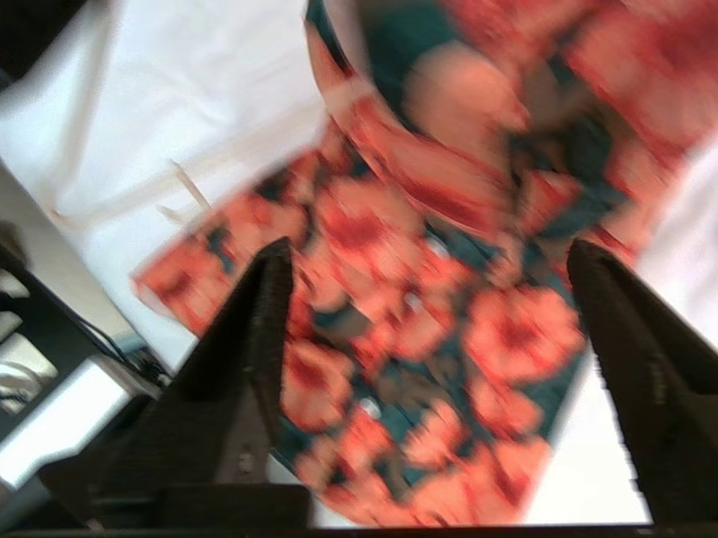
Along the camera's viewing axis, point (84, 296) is fifty-seven centimetres out.
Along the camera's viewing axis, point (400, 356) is forty-five centimetres out.
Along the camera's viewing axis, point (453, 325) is forty-four centimetres out.
